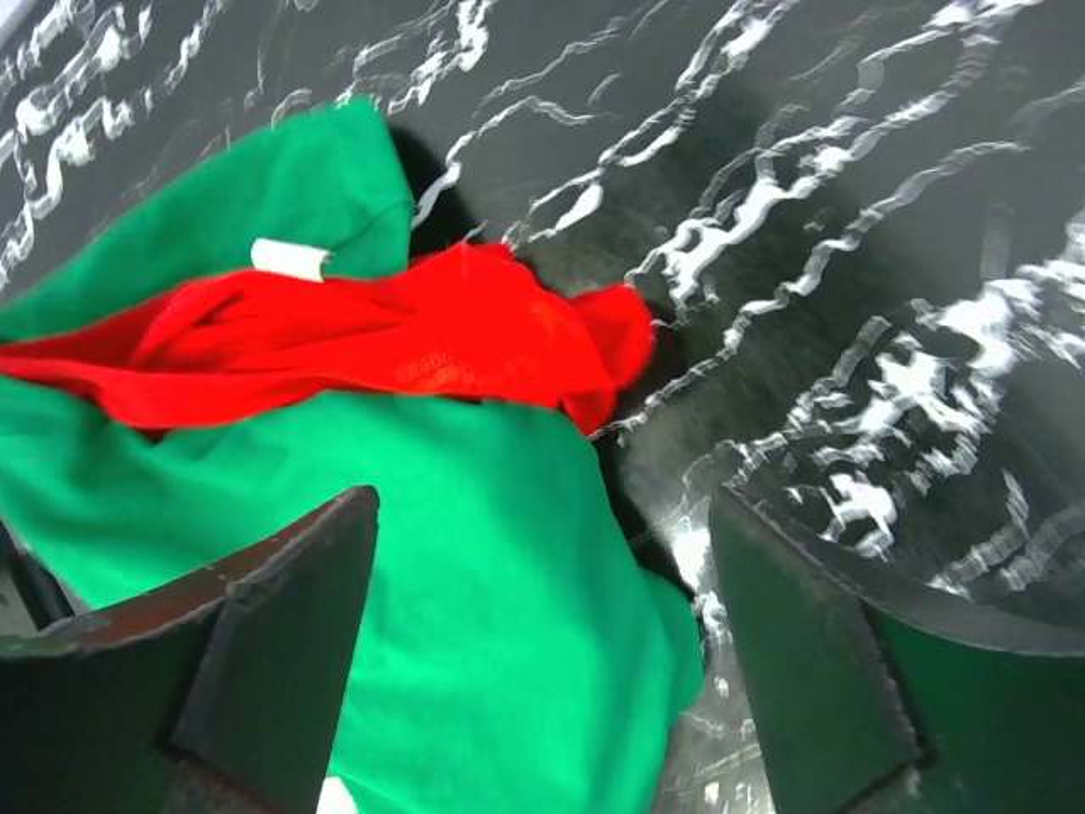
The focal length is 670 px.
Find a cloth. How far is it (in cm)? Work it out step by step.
Pixel: (234, 346)
Opposite edges: (60, 335), (651, 340)
Size in pixels = √((651 - 60)² + (340 - 335)²) = 591 px
Actual size ≈ 24.9 cm
Depth = focal length × actual size / size in pixels = 670 × 24.9 / 591 = 28.2 cm
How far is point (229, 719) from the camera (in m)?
0.082
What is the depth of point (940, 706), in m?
0.063
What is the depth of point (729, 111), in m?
0.290
